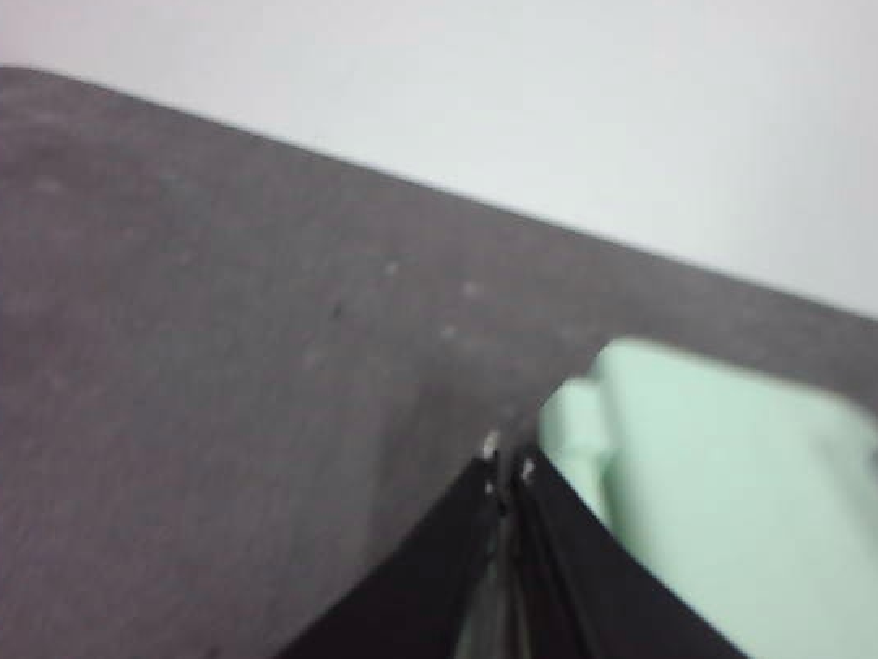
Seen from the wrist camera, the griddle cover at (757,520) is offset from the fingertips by 9.7 cm right.
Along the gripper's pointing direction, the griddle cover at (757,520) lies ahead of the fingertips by 13.8 cm.
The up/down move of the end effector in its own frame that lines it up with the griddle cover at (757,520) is 11.6 cm down.
